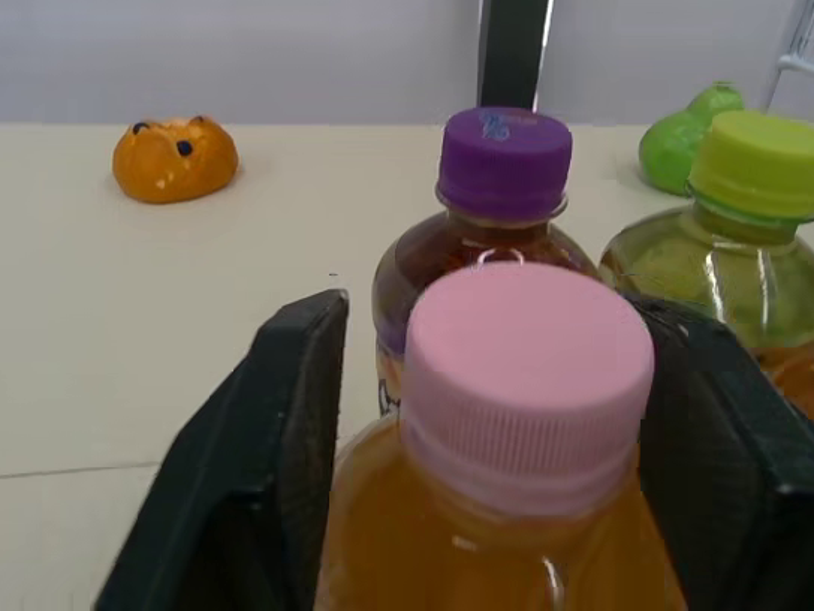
Operator: How wide must the gripper open to fit around the pink cap seen at <530, 360> in cm? Digits only.
Robot: 2.7
Operator: How wide does the purple cap seen at <506, 157> measure in cm? Digits only.
Robot: 2.6
Operator: How far is the purple cap seen at <506, 157> from where the picture was taken in cm? Digits only.
Robot: 11.7
